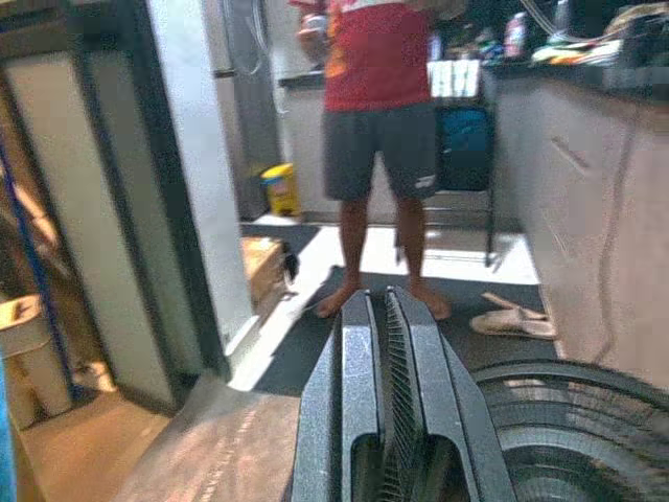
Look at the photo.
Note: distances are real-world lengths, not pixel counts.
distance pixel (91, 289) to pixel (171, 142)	425 mm
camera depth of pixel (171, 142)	975 mm
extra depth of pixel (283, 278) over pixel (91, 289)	544 mm
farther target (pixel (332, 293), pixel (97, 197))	pixel (332, 293)
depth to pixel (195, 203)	1067 mm
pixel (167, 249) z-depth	1045 mm
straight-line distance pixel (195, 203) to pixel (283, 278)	602 mm
